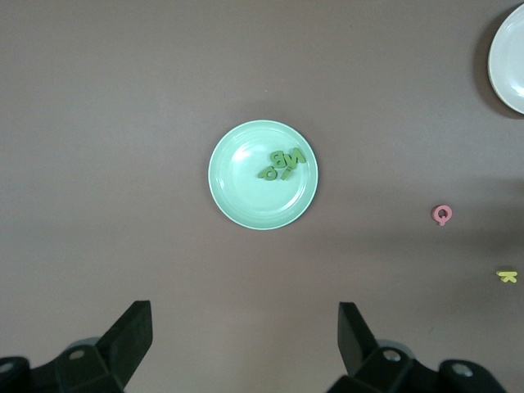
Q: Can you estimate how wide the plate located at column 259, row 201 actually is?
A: 20 cm
